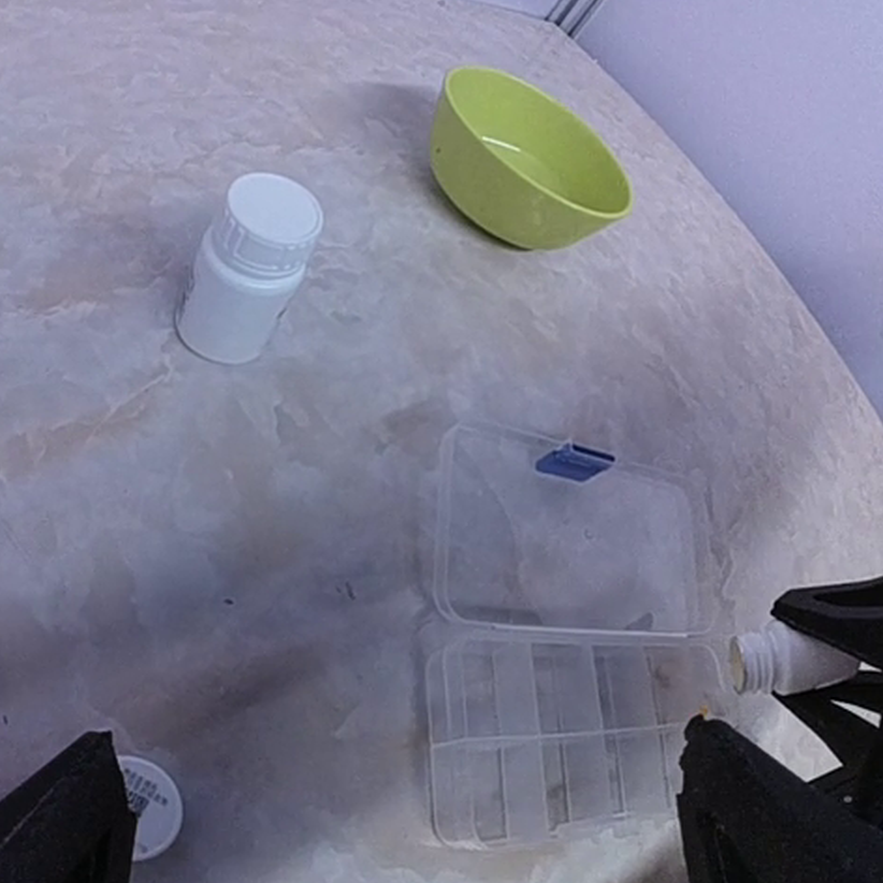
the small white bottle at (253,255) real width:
3 cm
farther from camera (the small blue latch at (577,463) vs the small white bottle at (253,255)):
the small blue latch
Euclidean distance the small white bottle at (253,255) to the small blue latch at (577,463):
14 cm
